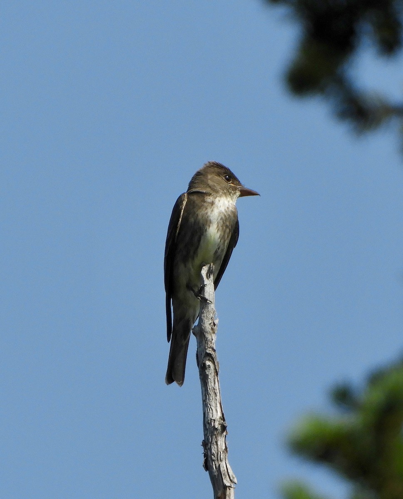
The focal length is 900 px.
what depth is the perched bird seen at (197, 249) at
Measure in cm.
66.9cm.
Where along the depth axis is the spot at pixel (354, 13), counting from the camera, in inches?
12.6in.
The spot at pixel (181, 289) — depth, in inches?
27.0in.
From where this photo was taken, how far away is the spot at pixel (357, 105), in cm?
32.9cm.
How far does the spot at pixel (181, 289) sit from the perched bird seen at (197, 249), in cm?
3.7cm.
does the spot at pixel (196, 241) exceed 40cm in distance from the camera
Yes.
